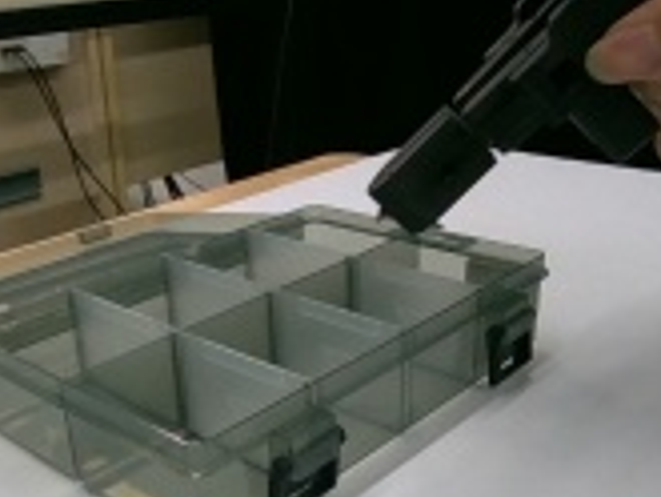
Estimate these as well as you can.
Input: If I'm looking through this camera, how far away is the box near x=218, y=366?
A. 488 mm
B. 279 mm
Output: B. 279 mm
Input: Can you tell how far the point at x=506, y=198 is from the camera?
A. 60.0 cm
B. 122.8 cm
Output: A. 60.0 cm
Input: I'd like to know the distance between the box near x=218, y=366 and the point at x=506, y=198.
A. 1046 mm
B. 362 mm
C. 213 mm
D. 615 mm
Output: B. 362 mm
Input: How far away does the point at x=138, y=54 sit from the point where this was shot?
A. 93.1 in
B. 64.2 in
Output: B. 64.2 in
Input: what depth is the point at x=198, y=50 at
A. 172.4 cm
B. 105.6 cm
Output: A. 172.4 cm
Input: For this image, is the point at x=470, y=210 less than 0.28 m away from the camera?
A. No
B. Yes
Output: A. No
